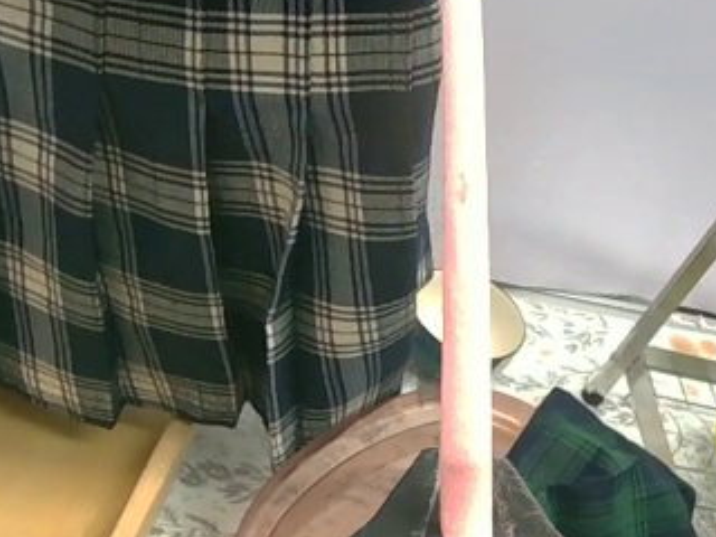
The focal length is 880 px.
Of pixel (54,231) and pixel (222,5), which is a longer way from the camera? Reply in plain English.
Comparing pixel (54,231) with pixel (222,5), the object at greater depth is pixel (54,231).
What's the depth of pixel (278,215) in this frame? Reply in plain English.
From the lens, pixel (278,215) is about 51.2 cm away.
Depth of pixel (455,497) from the viewer? Reply in plain English.
From the viewpoint of this photo, pixel (455,497) is 10.2 cm away.
